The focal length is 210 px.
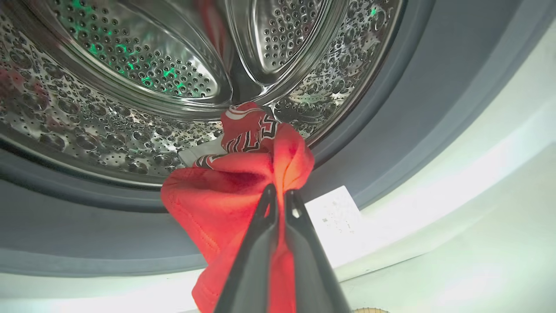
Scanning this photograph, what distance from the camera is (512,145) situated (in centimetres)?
14.0

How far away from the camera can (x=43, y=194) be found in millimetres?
149

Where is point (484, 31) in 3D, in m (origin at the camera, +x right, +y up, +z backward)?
(0.082, 0.049, -0.078)

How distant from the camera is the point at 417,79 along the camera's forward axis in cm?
11.3

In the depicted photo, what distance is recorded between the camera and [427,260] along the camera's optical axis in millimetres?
413

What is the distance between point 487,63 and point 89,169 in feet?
0.93

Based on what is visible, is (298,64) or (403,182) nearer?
(403,182)

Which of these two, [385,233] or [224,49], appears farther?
[224,49]

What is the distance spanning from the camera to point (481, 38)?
3.16 inches

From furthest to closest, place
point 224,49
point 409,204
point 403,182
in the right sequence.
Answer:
point 224,49
point 409,204
point 403,182

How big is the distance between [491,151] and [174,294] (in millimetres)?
310

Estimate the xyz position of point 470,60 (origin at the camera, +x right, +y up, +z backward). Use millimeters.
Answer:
(84, 41, -87)

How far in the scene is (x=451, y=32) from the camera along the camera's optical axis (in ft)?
0.29

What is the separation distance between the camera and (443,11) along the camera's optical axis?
0.09 meters

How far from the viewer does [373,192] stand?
0.504 feet

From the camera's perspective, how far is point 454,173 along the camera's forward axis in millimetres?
167

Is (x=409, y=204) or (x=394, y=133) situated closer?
(x=394, y=133)

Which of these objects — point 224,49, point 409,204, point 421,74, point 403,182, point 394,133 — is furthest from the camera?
point 224,49

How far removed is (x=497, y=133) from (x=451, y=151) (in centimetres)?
3.1

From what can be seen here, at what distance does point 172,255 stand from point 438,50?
0.22 m

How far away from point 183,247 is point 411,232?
208mm

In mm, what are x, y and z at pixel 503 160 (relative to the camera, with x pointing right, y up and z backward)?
(166, -4, -148)

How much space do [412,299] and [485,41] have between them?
464 millimetres
